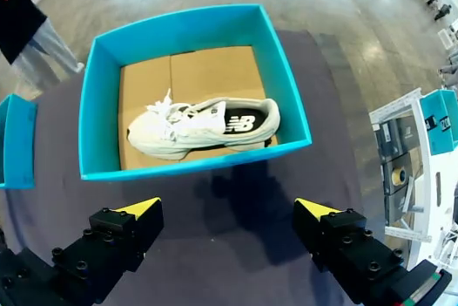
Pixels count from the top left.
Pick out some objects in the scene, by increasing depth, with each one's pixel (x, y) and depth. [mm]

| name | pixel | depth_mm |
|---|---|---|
| white sneaker | [167, 130] | 294 |
| teal box | [234, 24] | 355 |
| brown cardboard sheet | [198, 76] | 411 |

